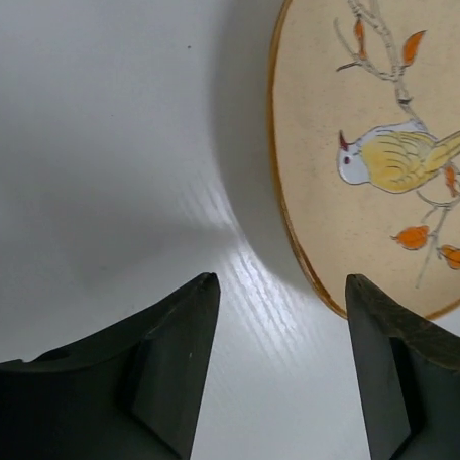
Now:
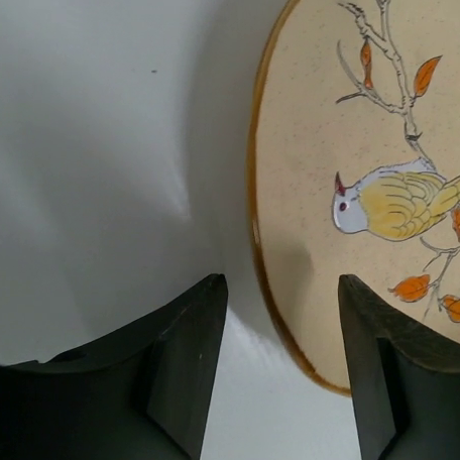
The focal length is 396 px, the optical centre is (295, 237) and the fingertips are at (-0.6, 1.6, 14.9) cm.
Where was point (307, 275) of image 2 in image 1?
[320, 219]
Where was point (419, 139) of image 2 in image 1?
[410, 103]
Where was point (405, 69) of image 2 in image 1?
[393, 42]
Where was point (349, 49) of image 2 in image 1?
[344, 26]
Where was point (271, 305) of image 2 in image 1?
[290, 242]
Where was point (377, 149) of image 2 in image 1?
[374, 111]
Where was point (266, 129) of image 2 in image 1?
[280, 90]
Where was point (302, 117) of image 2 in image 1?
[308, 82]
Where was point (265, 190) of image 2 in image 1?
[282, 140]
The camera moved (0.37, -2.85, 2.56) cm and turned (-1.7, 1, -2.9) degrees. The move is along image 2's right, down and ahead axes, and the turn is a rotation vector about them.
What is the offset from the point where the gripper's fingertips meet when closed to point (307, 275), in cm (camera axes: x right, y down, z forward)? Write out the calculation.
In image 1: (320, 219)
Lens distortion: small
Without the rotation = (320, 219) rotated by (1.7, -1, 2.9) degrees = (314, 208)
Disparity in y = 208 - 275 = -67 px
Pixels from centre = 208 - 237 = -29 px
Depth = (focal length × move down - pixels from centre × move ahead) / disparity = (396 × (-2.85) - (-29) × 2.56) / (-67) = (-1128.6 - (-74.24)) / (-67) = -1054.36 / (-67) = 15.7 cm
Right of the camera = (x - centre x) × depth / focal length = (307 - 295) × 15.7 / 396 = 0.5 cm
Down from the camera = (y - centre y) × depth / focal length = (275 - 237) × 15.7 / 396 = 1.5 cm
From the fingertips = (right, down, depth) - fingertips = (0.5, 1.5, 15.7) - (-0.6, 1.6, 14.9) = (1.1, -0.1, 0.8) cm
Is that point where the fingertips would close? maybe
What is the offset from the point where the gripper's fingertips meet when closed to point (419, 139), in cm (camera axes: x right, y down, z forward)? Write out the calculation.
In image 1: (410, 103)
Lens distortion: small
Without the rotation = (410, 103) rotated by (1.7, -1, 2.9) degrees = (411, 96)
Disparity in y = 96 - 139 = -43 px
Pixels from centre = 96 - 237 = -141 px
Depth = (focal length × move down - pixels from centre × move ahead) / disparity = (396 × (-2.85) - (-141) × 2.56) / (-43) = (-1128.6 - (-360.96)) / (-43) = -767.64 / (-43) = 17.9 cm
Right of the camera = (x - centre x) × depth / focal length = (419 - 295) × 17.9 / 396 = 5.6 cm
Down from the camera = (y - centre y) × depth / focal length = (139 - 237) × 17.9 / 396 = -4.4 cm
From the fingertips = (right, down, depth) - fingertips = (5.6, -4.4, 17.9) - (-0.6, 1.6, 14.9) = (6.2, -6.0, 3.0) cm
Is that point where the fingertips would close? no
